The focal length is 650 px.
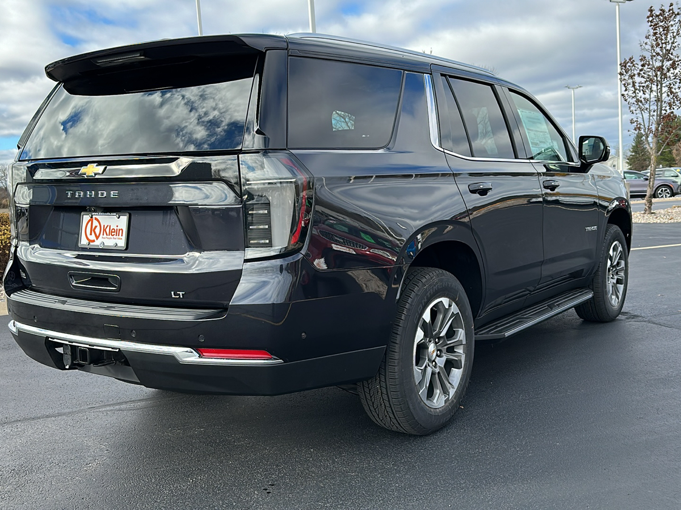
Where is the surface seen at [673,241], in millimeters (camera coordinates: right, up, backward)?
(6506, 272, -12504)

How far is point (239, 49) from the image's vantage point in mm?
2854

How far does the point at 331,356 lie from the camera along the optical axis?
2892mm

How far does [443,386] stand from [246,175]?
1606mm

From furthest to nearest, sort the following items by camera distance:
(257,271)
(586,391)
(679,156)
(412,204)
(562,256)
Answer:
(679,156), (562,256), (586,391), (412,204), (257,271)

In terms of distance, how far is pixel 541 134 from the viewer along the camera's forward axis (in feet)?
15.8

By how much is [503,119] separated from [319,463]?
2.60 meters

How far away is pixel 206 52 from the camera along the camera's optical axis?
2906 millimetres

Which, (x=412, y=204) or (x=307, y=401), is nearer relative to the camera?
(x=412, y=204)

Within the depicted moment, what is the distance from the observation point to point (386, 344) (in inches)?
121

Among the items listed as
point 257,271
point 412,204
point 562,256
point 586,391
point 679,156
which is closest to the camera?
point 257,271

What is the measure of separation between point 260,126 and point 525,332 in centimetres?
371

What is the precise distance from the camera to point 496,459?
10.2ft

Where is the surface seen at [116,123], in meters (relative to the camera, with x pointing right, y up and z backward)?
(-1.06, 0.63, -3.16)

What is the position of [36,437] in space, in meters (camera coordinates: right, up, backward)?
(-1.68, -1.01, -3.70)

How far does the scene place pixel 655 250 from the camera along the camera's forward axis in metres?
11.1

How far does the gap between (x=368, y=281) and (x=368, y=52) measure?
1.25 m

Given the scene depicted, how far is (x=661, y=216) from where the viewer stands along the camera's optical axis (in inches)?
710

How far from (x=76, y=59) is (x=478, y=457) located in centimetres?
275

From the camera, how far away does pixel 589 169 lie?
5.28 meters

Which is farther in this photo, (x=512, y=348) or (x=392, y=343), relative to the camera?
(x=512, y=348)

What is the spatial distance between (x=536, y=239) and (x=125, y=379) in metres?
2.72

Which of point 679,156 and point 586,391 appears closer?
point 586,391
